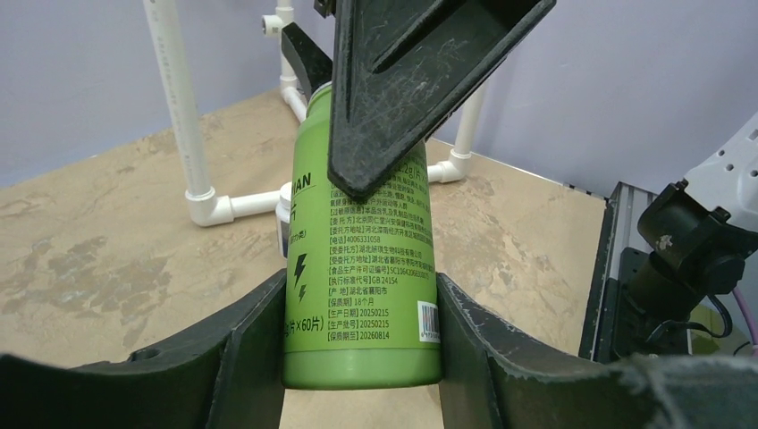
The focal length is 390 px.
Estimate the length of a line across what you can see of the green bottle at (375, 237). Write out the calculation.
Physical size ≈ 4.5 cm
Opposite edges: (290, 237), (432, 237)
Size in the image = 432 − 290 = 142 px
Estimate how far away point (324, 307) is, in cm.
10.5
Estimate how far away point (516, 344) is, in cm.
8.1
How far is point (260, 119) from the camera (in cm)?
73.0
